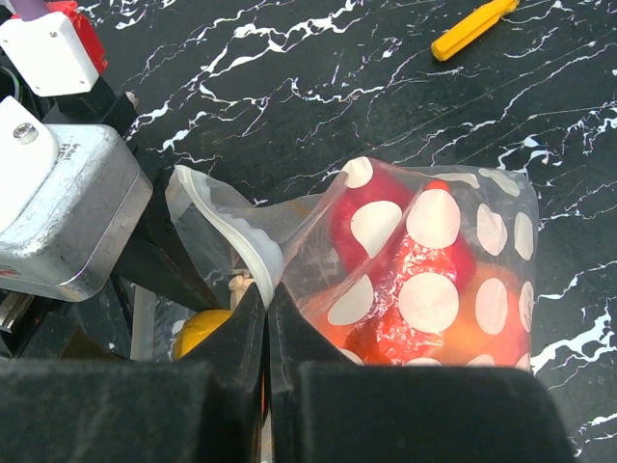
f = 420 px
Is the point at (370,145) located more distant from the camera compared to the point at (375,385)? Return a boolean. true
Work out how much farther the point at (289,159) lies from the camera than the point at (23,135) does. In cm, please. Measured from the camera, the point at (289,159) sits behind the point at (23,135) by 26.3 cm.
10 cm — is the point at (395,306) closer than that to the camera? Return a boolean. false
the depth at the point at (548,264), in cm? The depth of the point at (548,264) is 31.7 cm.
